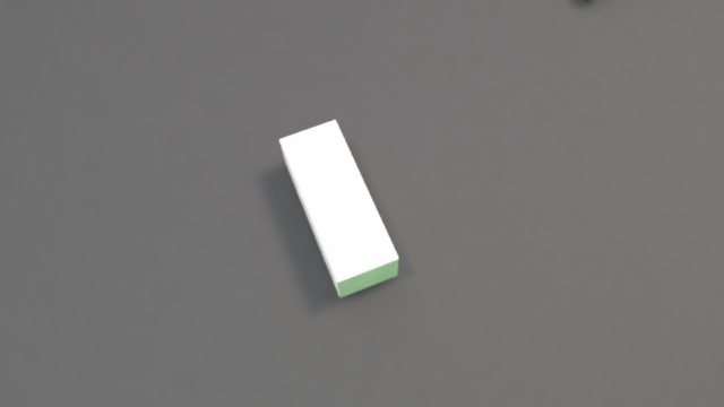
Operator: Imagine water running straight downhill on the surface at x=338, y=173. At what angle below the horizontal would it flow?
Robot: 0°
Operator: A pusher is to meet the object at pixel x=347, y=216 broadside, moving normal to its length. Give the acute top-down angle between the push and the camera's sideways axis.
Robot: 19°
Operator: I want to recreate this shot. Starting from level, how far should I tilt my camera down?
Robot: 64°
